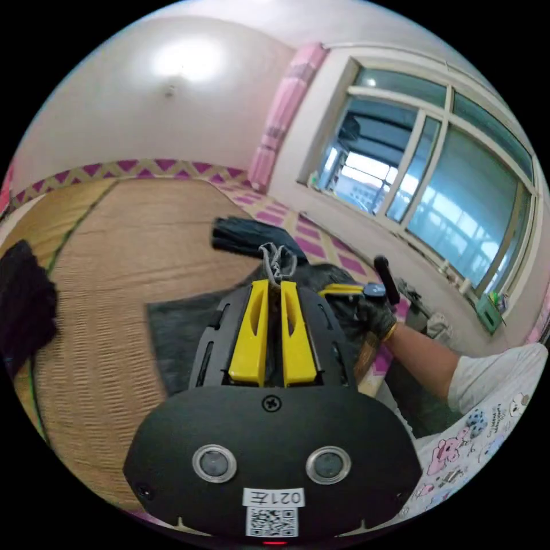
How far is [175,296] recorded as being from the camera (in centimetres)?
31.8

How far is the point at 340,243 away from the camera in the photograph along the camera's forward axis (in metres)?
1.09

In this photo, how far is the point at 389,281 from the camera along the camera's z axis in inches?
11.42

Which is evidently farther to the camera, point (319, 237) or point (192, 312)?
point (319, 237)

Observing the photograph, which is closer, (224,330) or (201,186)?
(224,330)

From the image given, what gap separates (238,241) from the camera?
54.5 cm

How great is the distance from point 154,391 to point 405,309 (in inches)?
39.52

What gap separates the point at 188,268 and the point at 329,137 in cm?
160.8

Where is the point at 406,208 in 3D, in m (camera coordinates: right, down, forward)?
(0.899, -0.493, 0.855)

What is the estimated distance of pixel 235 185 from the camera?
1.56 metres

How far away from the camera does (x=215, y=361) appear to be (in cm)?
6.4

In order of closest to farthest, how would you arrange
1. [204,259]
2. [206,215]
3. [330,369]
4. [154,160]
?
1. [330,369]
2. [204,259]
3. [206,215]
4. [154,160]

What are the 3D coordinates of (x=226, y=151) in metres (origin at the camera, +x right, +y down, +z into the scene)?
(-0.535, -1.315, 1.318)

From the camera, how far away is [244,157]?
4.808 feet

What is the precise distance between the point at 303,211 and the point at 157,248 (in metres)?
1.19

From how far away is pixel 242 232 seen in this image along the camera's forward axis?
57.3cm

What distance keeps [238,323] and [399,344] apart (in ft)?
1.27

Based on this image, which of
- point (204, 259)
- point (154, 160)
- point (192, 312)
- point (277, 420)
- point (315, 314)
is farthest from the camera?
point (154, 160)

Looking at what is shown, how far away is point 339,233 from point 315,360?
1.22 meters

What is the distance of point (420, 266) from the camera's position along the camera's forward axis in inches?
31.10

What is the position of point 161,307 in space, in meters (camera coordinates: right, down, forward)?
(-0.236, 0.058, 0.275)

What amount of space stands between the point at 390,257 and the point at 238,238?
37.97 inches

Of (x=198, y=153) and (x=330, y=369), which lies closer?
(x=330, y=369)
